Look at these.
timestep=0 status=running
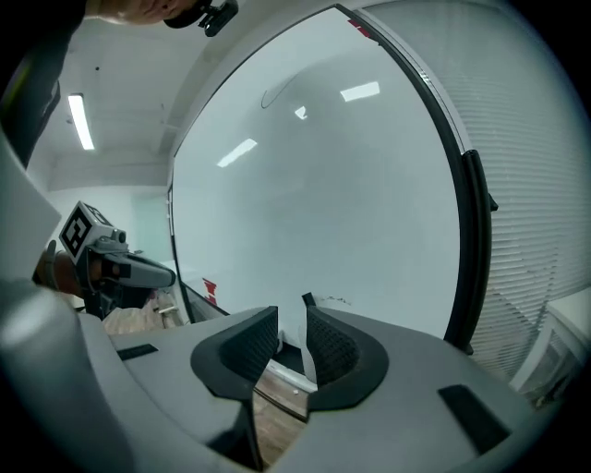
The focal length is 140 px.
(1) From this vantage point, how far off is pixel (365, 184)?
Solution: 162 millimeters
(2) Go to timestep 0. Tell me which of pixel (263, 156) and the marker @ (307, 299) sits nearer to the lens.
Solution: The marker @ (307, 299)
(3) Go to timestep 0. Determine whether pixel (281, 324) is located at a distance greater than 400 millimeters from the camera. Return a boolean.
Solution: False
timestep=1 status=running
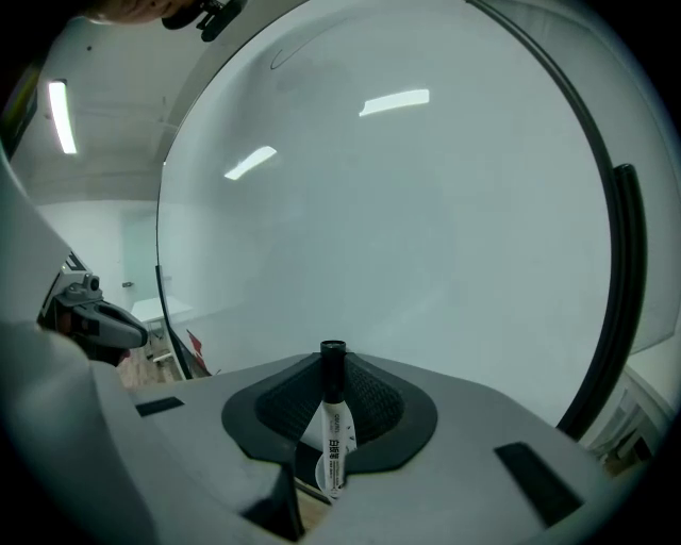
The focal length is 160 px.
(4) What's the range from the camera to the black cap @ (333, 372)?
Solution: 102 millimeters
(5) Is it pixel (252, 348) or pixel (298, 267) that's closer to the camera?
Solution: Pixel (298, 267)
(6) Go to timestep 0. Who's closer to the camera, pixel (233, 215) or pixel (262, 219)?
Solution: Pixel (262, 219)
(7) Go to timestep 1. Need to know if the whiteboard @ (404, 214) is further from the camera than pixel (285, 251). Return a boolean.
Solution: False
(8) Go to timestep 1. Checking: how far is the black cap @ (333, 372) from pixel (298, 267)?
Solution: 81 millimeters
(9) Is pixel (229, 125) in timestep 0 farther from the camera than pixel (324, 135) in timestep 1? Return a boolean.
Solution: True
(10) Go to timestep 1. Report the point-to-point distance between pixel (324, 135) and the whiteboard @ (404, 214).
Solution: 88 millimeters
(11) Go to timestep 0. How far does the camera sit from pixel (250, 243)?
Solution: 295 millimeters
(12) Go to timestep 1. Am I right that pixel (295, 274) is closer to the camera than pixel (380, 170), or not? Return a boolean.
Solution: False
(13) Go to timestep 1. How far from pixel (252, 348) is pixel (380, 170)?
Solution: 218 millimeters
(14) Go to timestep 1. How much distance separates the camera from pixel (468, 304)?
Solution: 73 millimeters
